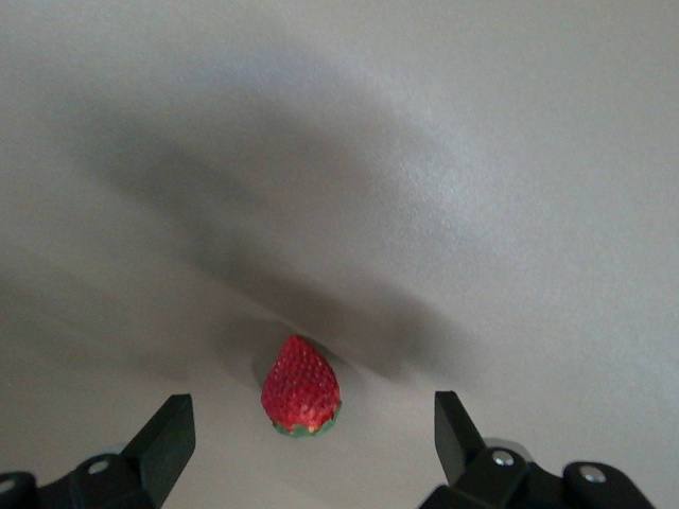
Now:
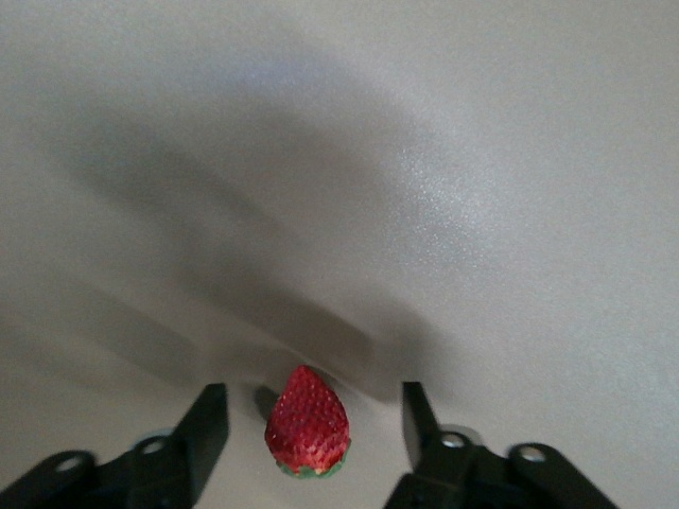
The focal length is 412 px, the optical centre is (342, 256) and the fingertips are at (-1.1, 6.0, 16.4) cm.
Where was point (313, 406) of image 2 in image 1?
[305, 370]
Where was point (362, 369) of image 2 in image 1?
[358, 345]
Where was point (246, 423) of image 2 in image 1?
[245, 391]
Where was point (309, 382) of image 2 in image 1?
[301, 349]
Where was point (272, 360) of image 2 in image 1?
[267, 330]
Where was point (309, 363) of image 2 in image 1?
[302, 333]
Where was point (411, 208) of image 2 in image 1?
[406, 200]
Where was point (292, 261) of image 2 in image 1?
[288, 244]
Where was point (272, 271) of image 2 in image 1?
[268, 253]
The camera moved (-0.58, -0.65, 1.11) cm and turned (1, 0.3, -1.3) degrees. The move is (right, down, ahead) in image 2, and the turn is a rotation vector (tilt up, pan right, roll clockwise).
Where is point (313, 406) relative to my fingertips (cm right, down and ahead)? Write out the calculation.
Match in image 1: (305, 370)
Lens distortion: small
Without the rotation = (305, 370) rotated by (-1, -0.3, 1.3) degrees = (300, 377)
Parallax in y = 377 - 406 = -29 px
Pixels from centre = 377 - 256 = 121 px
Depth = (focal length * move down - pixels from centre * move ahead) / parallax = (412 * (-0.65) - 121 * 1.11) / (-29) = (-267.8 - 134.31) / (-29) = -402.11 / (-29) = 13.9 cm
Right of the camera = (x - centre x) * depth / focal length = (313 - 342) * 13.9 / 412 = -1.0 cm
Down from the camera = (y - centre y) * depth / focal length = (406 - 256) * 13.9 / 412 = 5.1 cm
From the fingertips = (right, down, depth) - fingertips = (-1.0, 5.1, 13.9) - (-1.1, 6.0, 16.4) = (0.1, -0.9, -2.5) cm
Is that point where the fingertips would close? maybe
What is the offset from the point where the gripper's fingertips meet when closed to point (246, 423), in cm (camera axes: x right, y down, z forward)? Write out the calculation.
Match in image 1: (245, 391)
Lens distortion: small
Without the rotation = (245, 391) rotated by (-1, -0.3, 1.3) degrees = (239, 397)
Parallax in y = 397 - 423 = -26 px
Pixels from centre = 397 - 256 = 141 px
Depth = (focal length * move down - pixels from centre * move ahead) / parallax = (412 * (-0.65) - 141 * 1.11) / (-26) = (-267.8 - 156.51) / (-26) = -424.31 / (-26) = 16.3 cm
Right of the camera = (x - centre x) * depth / focal length = (246 - 342) * 16.3 / 412 = -3.8 cm
Down from the camera = (y - centre y) * depth / focal length = (423 - 256) * 16.3 / 412 = 6.6 cm
From the fingertips = (right, down, depth) - fingertips = (-3.8, 6.6, 16.3) - (-1.1, 6.0, 16.4) = (-2.7, 0.6, -0.1) cm
Is that point where the fingertips would close? maybe
